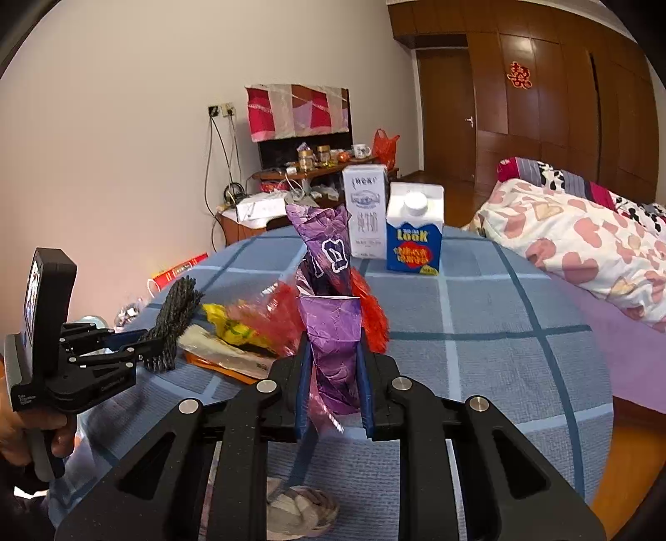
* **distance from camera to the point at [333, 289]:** 0.143 m
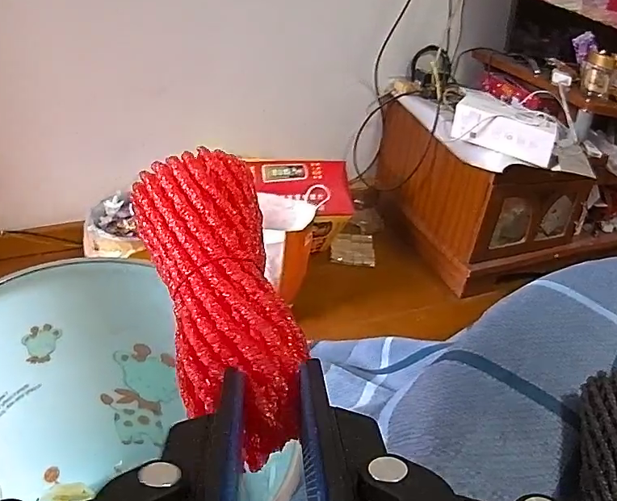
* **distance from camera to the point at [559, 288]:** 0.313 m
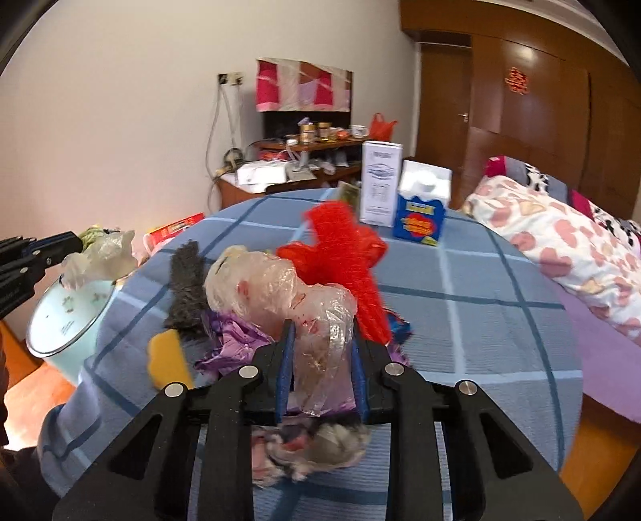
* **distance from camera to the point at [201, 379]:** 0.170 m
